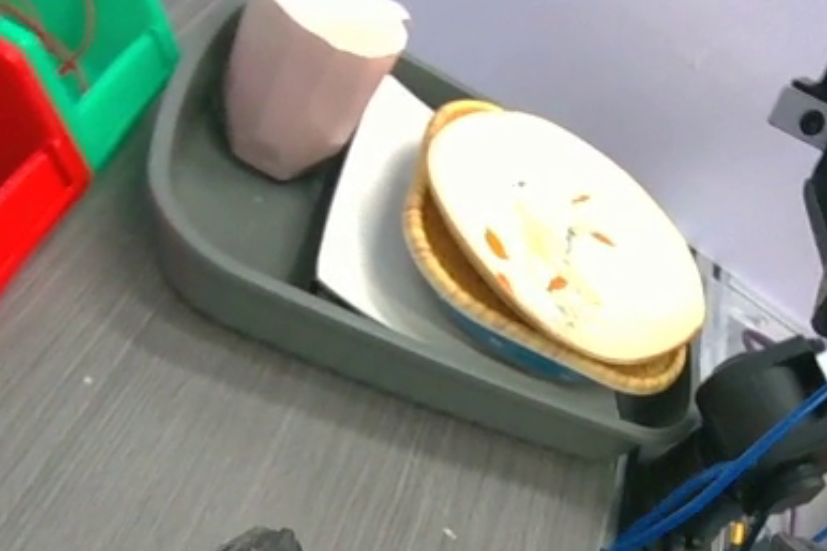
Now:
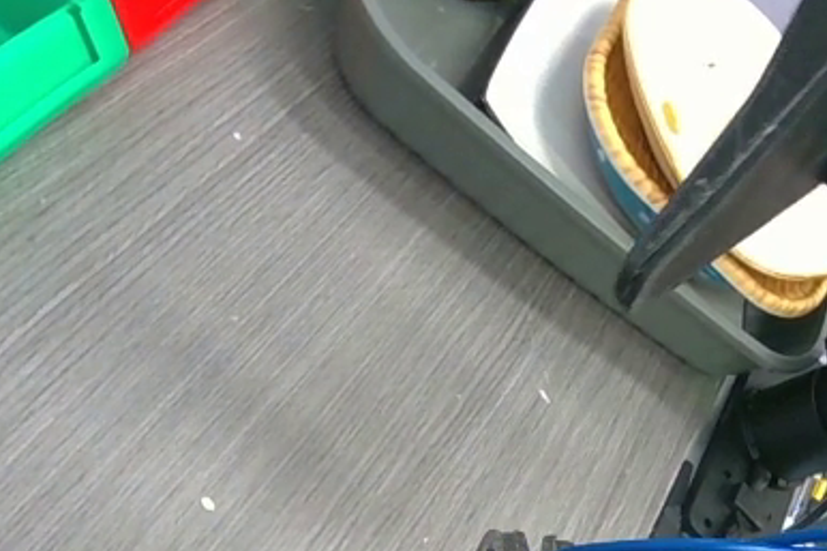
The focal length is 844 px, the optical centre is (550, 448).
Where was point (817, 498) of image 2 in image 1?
[736, 542]
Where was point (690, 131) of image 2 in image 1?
[516, 254]
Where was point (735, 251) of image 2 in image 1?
[586, 352]
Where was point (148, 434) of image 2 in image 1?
out of view
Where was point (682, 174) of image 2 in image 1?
[517, 298]
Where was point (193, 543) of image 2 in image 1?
out of view
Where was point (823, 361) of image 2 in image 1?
[699, 423]
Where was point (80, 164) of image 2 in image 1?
out of view
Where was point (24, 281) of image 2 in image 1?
out of view
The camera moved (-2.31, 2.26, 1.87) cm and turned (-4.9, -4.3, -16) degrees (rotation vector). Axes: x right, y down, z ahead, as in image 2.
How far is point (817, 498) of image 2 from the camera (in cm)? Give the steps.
Same point in image 1: (736, 542)
Lens distortion: small
Without the rotation = (736, 542) rotated by (4.9, 4.3, 16) degrees = (777, 528)
Disparity in x = 777 - 817 = -40 px
Pixels from centre = 777 - 550 = 227 px
Depth = (focal length * move right - pixels from centre * move ahead) / disparity = (844 * (-2.31) - 227 * 1.87) / (-40) = (-1949.64 - 424.49) / (-40) = -2374.13 / (-40) = 59.4 cm
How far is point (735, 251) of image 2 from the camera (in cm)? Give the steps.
Same point in image 1: (586, 352)
Lens distortion: small
Without the rotation = (586, 352) rotated by (4.9, 4.3, 16) degrees = (686, 301)
Disparity in y = 301 - 251 = 50 px
Pixels from centre = 301 - 448 = -147 px
Depth = (focal length * move down - pixels from centre * move ahead) / disparity = (844 * 2.26 - (-147) * 1.87) / 50 = (1907.44 - (-274.89)) / 50 = 2182.33 / 50 = 43.6 cm
